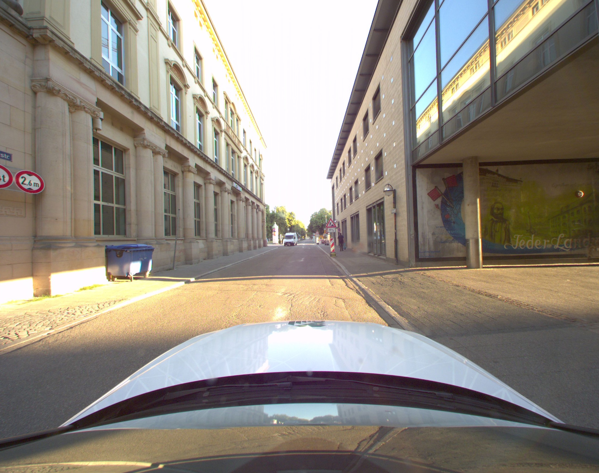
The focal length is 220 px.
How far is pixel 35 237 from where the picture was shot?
625cm

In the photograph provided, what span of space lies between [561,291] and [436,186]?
5364 millimetres

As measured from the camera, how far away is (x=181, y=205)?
1364cm

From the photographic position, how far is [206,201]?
16.7 metres

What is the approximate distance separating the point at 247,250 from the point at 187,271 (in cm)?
1461

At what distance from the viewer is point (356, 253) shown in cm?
1824

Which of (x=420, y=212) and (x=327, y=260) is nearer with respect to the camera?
(x=420, y=212)

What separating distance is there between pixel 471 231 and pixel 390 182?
4102mm

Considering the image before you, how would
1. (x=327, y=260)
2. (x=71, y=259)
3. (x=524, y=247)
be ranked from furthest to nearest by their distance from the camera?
1. (x=327, y=260)
2. (x=524, y=247)
3. (x=71, y=259)

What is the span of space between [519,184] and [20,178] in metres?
16.5

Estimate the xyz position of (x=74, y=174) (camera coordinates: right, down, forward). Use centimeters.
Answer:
(-715, -185, 699)

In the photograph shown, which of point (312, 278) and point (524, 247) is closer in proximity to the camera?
point (312, 278)

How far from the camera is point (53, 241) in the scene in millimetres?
6298

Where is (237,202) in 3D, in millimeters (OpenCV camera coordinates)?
(-7189, -3497, 24248)

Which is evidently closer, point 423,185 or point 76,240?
point 76,240

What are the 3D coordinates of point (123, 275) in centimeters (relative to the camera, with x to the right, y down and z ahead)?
(-659, 146, 818)

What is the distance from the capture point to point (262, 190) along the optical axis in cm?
3722

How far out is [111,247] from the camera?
8.13 meters

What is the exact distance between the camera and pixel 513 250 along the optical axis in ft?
30.1

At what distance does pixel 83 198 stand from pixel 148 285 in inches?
132

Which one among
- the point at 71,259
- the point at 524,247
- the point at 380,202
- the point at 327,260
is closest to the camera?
the point at 71,259

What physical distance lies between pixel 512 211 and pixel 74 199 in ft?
52.2

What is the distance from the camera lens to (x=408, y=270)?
344 inches
